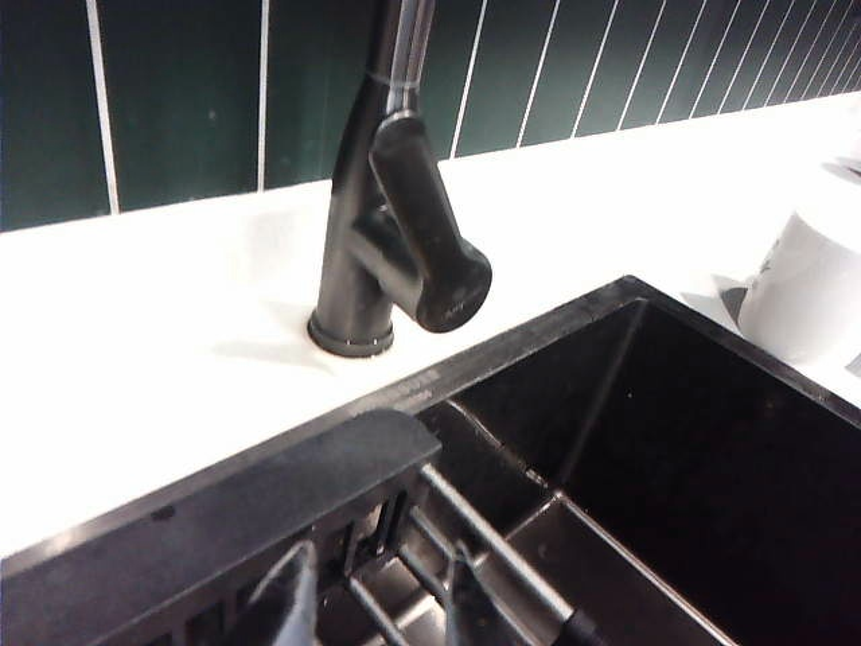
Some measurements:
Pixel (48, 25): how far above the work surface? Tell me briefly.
Its height is 14.1 centimetres.
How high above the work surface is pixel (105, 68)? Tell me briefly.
Its height is 12.3 centimetres.
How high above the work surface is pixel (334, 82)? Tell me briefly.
It's 11.4 centimetres up.
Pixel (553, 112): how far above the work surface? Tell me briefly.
Its height is 8.0 centimetres.
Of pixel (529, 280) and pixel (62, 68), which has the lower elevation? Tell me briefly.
It's pixel (529, 280).
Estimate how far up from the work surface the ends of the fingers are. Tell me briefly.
The drop is 13.0 centimetres.
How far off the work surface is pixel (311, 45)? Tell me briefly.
Its height is 13.2 centimetres.
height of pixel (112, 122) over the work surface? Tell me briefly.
It's 10.0 centimetres up.
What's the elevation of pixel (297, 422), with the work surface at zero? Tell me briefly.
Its height is 0.0 centimetres.
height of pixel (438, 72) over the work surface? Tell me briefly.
Its height is 11.6 centimetres.
